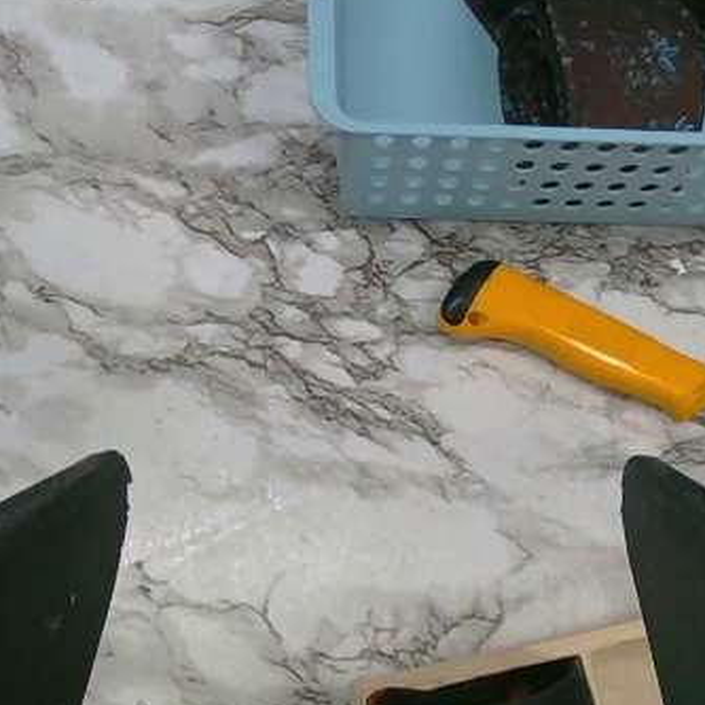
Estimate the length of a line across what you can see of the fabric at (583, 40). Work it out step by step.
Real size: about 10.2 cm
Endpoints: (492, 37), (704, 45)
Size in pixels = sqrt((704 - 492)^2 + (45 - 37)^2) = 212 px
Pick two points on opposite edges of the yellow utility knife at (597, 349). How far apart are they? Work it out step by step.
Real size: about 2.9 cm
Endpoints: (587, 377), (610, 315)
Size in pixels = sqrt((610 - 587)^2 + (377 - 315)^2) = 66 px
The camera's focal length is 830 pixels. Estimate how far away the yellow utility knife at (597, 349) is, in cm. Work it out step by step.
Distance from the camera = focal length * real size / size in pixels = 830 * 2.9 / 66 = 36.5 cm
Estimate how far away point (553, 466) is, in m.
0.360
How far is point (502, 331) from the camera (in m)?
0.360
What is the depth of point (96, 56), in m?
0.404
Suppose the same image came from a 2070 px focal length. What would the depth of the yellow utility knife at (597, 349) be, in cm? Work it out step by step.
Distance from the camera = focal length * real size / size in pixels = 2070 * 2.9 / 66 = 91.0 cm
